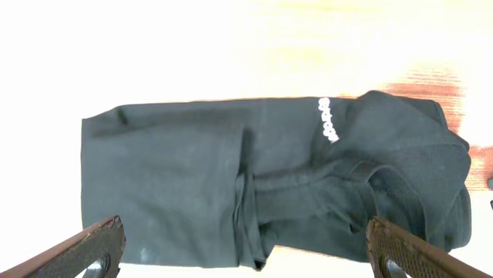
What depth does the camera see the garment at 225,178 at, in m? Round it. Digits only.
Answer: 0.25
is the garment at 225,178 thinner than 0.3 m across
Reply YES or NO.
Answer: YES
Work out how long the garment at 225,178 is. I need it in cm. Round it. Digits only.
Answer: 40
